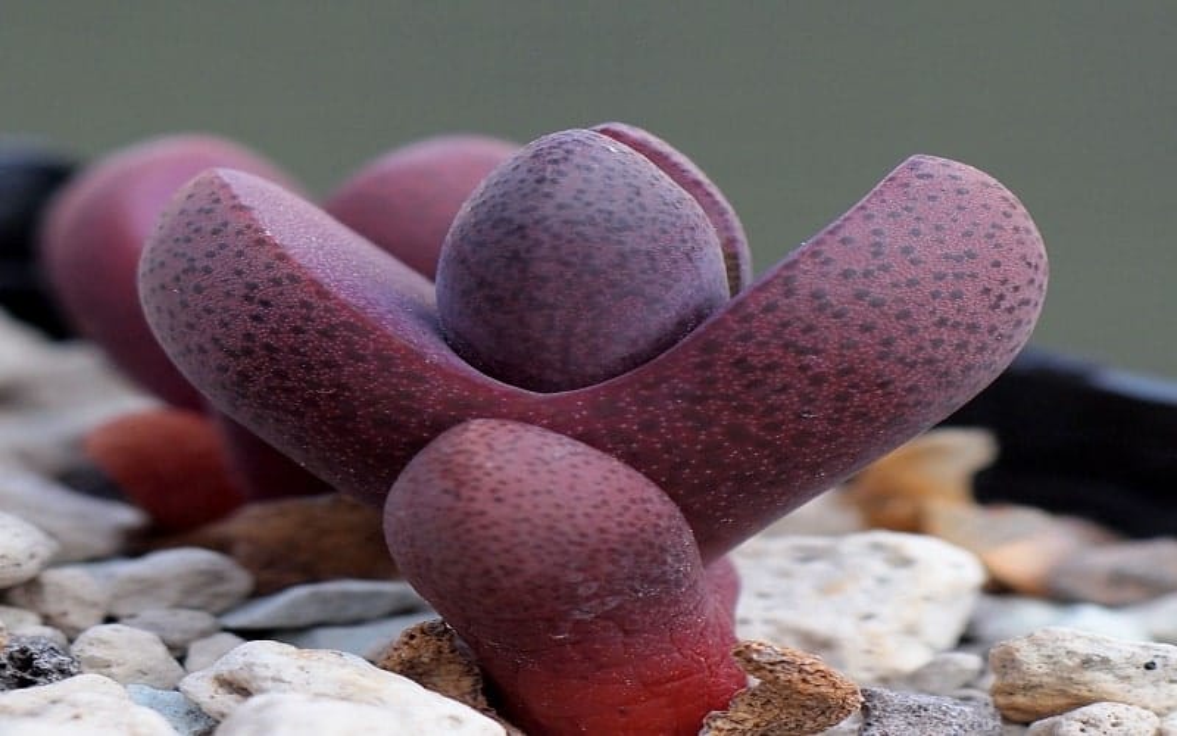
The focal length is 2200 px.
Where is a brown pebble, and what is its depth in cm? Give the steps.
Location: (300, 540)
Edge pixels: (153, 540), (386, 546)
Apparent size = √((386 − 153)² + (546 − 540)²) = 233 px
True size ≈ 1.4 cm
Depth = focal length × true size / apparent size = 2200 × 1.4 / 233 = 13.2 cm
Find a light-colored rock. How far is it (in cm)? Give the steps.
Location: (857, 599)
Edge pixels: (742, 591), (971, 605)
Apparent size = √((971 − 742)² + (605 − 591)²) = 229 px
True size ≈ 1.3 cm
Depth = focal length × true size / apparent size = 2200 × 1.3 / 229 = 12.5 cm
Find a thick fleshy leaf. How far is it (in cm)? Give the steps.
Location: (664, 414)
Edge pixels: (156, 333), (1024, 340)
Apparent size = √((1024 − 156)² + (340 − 333)²) = 868 px
True size ≈ 4.2 cm
Depth = focal length × true size / apparent size = 2200 × 4.2 / 868 = 10.6 cm
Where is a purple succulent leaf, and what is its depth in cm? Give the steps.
Location: (575, 265)
Edge pixels: (437, 309), (708, 224)
Apparent size = √((708 − 437)² + (309 − 224)²) = 284 px
True size ≈ 1.4 cm
Depth = focal length × true size / apparent size = 2200 × 1.4 / 284 = 10.8 cm
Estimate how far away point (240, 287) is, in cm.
10.9
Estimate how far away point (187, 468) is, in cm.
14.8
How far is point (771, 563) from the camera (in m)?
0.131
